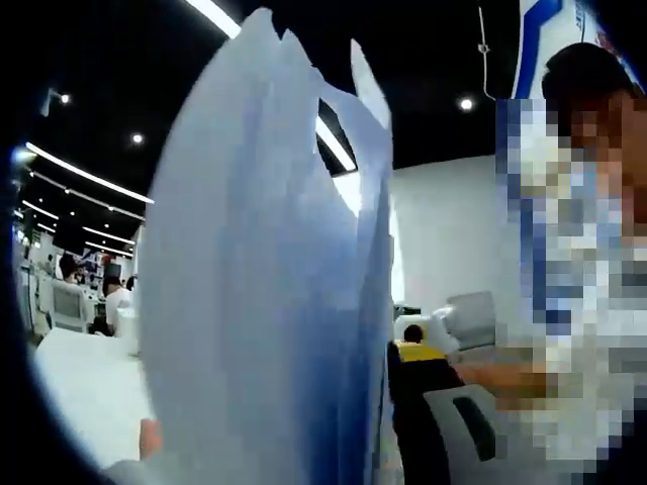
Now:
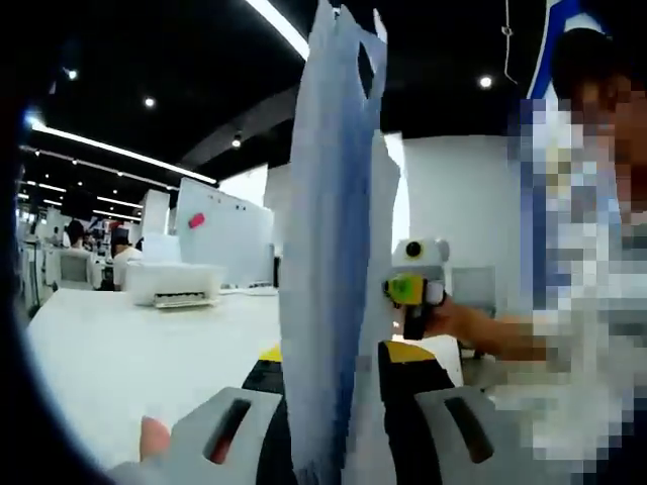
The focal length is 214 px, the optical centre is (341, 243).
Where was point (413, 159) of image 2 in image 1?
[402, 191]
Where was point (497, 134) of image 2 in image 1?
[483, 156]
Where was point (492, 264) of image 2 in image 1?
[489, 287]
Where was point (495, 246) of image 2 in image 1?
[491, 269]
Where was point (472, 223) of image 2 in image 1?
[465, 250]
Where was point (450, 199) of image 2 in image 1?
[441, 228]
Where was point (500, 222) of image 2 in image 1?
[494, 245]
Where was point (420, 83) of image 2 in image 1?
[403, 113]
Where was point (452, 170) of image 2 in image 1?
[441, 198]
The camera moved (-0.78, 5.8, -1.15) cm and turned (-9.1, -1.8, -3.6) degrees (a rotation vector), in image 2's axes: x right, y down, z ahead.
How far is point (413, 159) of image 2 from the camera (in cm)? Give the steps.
Same point in image 1: (402, 191)
Lens distortion: too large to triangulate
Estimated depth ≈ 261.8 cm
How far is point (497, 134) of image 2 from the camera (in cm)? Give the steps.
Same point in image 1: (483, 156)
Lens distortion: too large to triangulate
Estimated depth ≈ 211.1 cm
